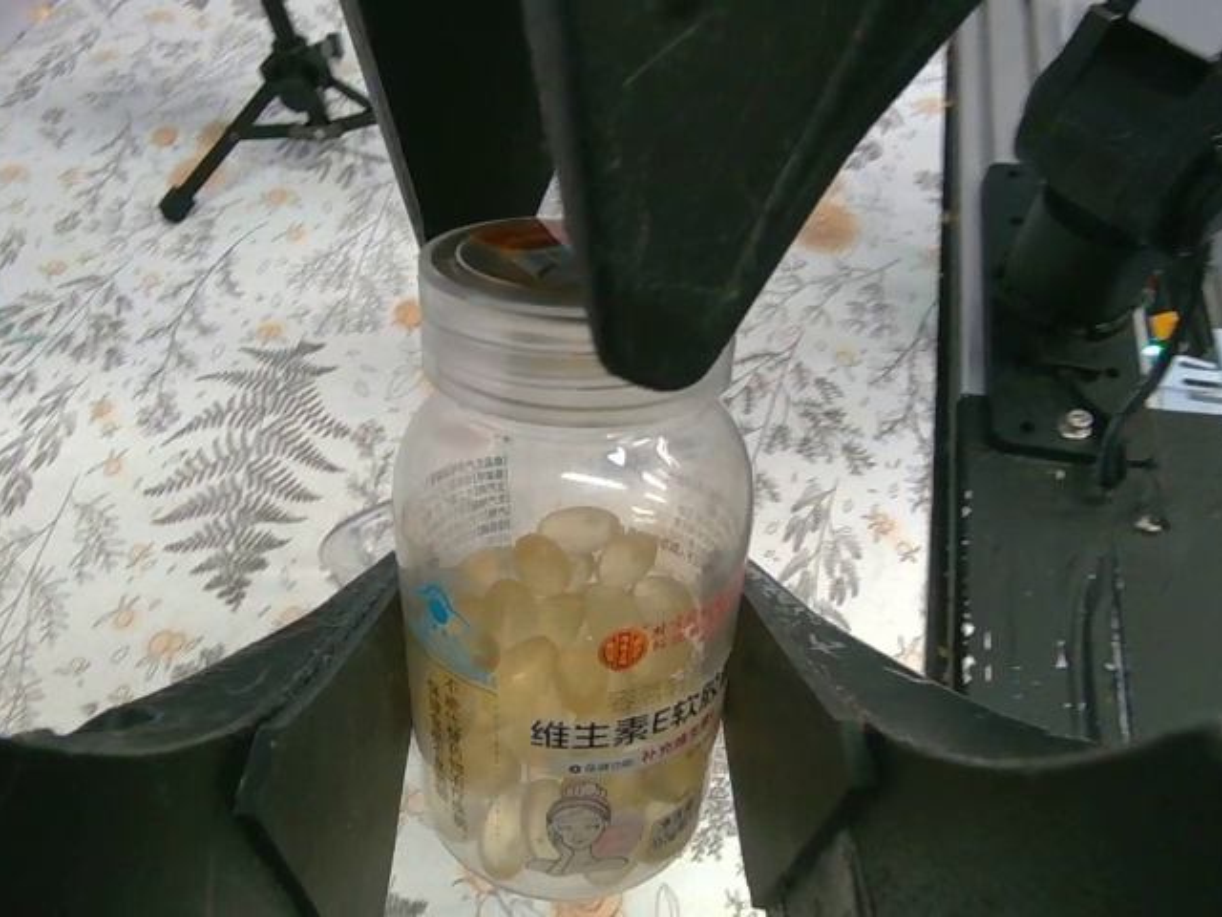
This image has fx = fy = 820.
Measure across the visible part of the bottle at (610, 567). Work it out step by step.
Physical size ≈ 4.5 cm
Opposite edges: (398, 542), (741, 583)
Size in pixels = √((741 - 398)² + (583 - 542)²) = 345 px
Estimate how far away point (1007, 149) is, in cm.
49.6
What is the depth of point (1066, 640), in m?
0.34
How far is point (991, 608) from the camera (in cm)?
34.5
